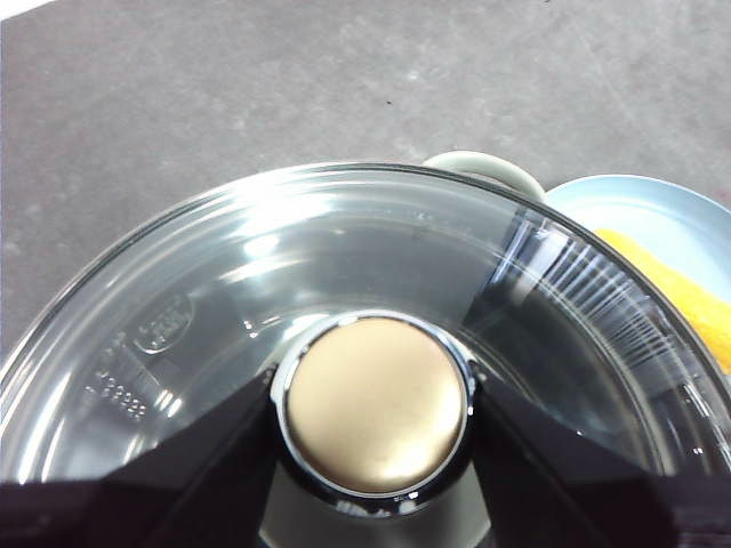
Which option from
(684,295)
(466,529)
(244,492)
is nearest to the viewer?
(244,492)

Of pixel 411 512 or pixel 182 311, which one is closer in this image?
pixel 411 512

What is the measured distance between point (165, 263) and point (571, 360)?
14.6 centimetres

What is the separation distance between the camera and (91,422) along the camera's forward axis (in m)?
0.172

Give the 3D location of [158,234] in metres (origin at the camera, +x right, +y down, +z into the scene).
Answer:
(-0.074, -0.014, 0.180)

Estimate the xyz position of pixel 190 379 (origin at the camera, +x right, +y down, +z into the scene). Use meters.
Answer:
(-0.067, 0.038, 0.189)

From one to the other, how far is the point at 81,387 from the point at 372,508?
0.119 meters

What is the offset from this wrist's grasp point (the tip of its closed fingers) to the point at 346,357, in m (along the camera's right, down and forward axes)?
(-0.006, -0.009, -0.023)

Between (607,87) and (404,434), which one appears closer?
(404,434)

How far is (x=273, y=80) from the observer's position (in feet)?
1.445

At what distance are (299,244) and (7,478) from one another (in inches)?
4.56

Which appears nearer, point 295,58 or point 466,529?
point 466,529

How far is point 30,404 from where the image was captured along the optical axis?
16.2cm

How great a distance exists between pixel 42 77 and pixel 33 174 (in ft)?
0.346

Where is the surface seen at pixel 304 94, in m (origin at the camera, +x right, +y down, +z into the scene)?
(-0.058, -0.151, 0.435)

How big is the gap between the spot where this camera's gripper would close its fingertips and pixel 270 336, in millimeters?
75

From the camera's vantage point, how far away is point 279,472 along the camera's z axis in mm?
114

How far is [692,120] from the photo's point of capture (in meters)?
0.444

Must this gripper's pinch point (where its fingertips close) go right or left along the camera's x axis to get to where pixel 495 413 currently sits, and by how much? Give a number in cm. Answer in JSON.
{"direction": "right", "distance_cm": 2.4}

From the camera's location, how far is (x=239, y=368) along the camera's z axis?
0.193m

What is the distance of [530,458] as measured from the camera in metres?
0.086

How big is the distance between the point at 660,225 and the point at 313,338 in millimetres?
347

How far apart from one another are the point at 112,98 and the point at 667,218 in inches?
17.24

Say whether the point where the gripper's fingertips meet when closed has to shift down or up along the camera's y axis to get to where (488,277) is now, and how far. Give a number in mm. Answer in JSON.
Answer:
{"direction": "up", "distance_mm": 26}

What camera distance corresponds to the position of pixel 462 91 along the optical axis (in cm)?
44.7

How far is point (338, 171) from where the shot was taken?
19.1cm

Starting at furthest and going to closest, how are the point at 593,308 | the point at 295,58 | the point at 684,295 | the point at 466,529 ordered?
the point at 295,58 > the point at 684,295 > the point at 593,308 > the point at 466,529
